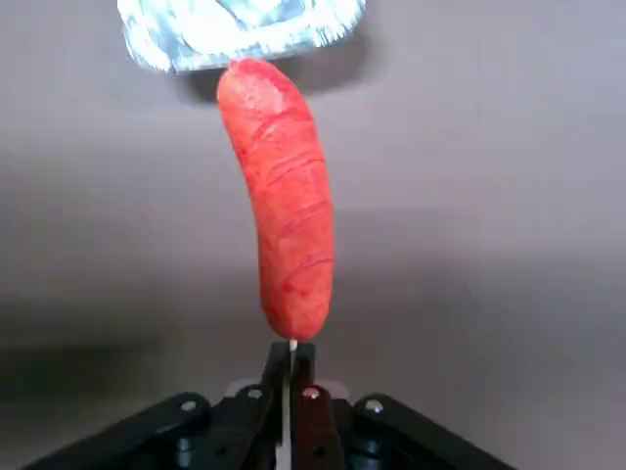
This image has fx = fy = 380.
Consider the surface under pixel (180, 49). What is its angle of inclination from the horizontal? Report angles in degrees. 40°
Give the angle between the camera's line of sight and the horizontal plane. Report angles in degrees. 81°
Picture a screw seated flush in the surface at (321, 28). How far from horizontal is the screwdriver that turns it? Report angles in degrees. 53°
